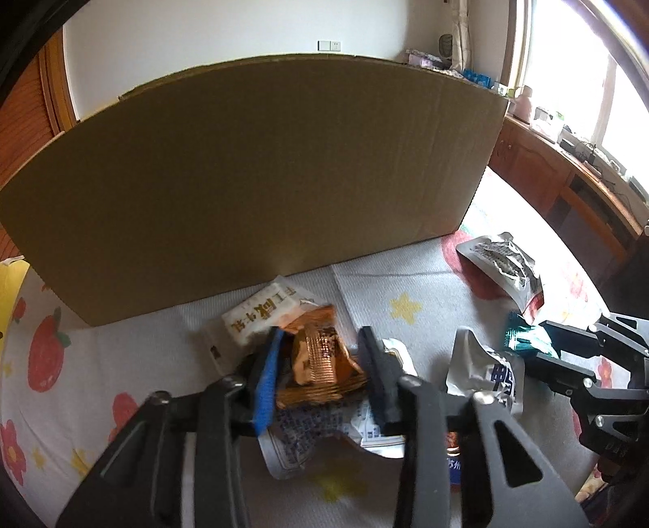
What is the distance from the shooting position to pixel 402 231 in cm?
15.9

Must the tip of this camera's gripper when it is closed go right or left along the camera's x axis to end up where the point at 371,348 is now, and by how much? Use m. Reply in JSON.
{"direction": "right", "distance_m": 0.020}

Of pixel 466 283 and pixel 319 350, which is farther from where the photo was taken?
pixel 466 283

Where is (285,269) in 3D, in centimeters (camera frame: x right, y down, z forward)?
(-2.2, 0.0, 14.8)

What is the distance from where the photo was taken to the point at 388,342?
0.124 meters

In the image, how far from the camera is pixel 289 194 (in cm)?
10.7

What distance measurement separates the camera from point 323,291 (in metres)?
0.149

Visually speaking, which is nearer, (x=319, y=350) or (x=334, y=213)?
(x=319, y=350)

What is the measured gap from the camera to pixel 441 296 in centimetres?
14.8

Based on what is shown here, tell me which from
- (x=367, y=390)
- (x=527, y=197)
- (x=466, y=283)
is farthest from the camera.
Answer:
(x=527, y=197)

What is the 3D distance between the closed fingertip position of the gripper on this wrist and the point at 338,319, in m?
0.013

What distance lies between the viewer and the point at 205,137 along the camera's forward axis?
0.072 metres

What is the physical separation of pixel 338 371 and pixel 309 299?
0.054 m

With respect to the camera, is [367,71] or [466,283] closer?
[367,71]

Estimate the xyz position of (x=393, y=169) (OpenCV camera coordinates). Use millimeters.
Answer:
(35, -51, 115)

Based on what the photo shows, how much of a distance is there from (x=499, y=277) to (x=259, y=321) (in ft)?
0.513

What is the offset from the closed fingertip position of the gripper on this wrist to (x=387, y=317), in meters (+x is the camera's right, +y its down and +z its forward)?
(0.037, -0.008, 0.008)

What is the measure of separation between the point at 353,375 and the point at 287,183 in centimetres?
8.4

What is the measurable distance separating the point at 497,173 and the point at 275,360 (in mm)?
1484

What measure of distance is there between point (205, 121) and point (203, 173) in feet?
0.071

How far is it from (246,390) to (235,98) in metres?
0.097

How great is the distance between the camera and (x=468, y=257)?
165 mm

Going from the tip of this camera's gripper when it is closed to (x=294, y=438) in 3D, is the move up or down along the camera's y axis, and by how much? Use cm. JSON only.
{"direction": "down", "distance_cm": 3.4}

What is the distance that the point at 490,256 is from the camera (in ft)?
0.512

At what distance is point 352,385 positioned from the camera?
91mm

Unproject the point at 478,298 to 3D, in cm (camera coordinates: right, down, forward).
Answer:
(10.6, 1.9, 14.7)

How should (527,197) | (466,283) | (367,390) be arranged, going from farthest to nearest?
(527,197)
(466,283)
(367,390)
